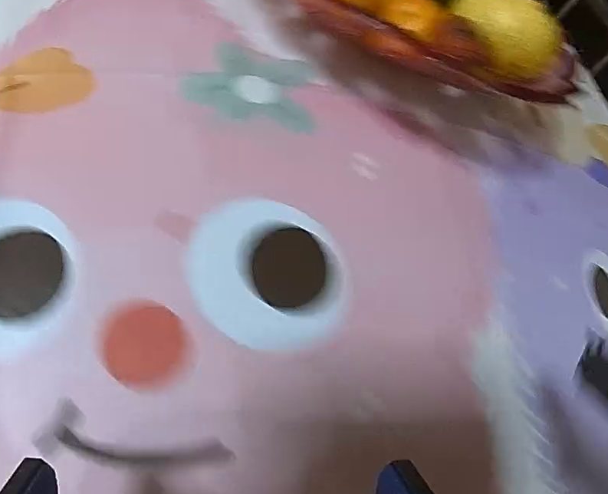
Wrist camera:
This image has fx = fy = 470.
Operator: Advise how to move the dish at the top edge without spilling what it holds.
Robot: Keep it level and move it slowly.
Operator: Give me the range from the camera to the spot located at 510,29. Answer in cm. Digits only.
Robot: 24.2
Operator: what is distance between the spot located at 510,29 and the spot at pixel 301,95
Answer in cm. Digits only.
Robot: 13.5
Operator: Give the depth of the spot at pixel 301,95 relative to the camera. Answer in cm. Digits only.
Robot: 25.3
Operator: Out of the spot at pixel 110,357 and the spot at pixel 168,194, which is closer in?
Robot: spot at pixel 110,357
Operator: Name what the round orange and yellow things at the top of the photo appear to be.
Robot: Pieces of fruit
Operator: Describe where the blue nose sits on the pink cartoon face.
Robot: The nose is red, between and below the eyes.
